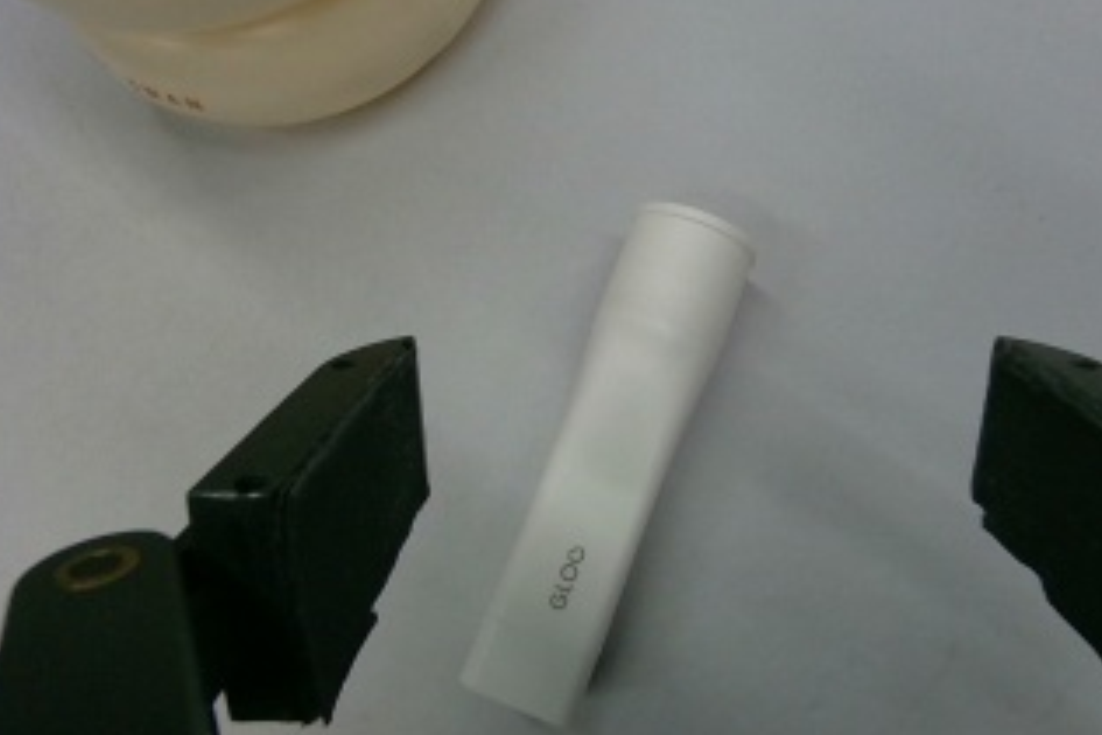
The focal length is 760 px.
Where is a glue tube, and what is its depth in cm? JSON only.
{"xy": [620, 449], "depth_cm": 13.9}
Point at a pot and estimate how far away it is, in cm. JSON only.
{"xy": [222, 5], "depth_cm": 13.3}
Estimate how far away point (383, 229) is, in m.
0.166
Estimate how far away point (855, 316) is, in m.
0.151
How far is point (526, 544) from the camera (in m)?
0.137
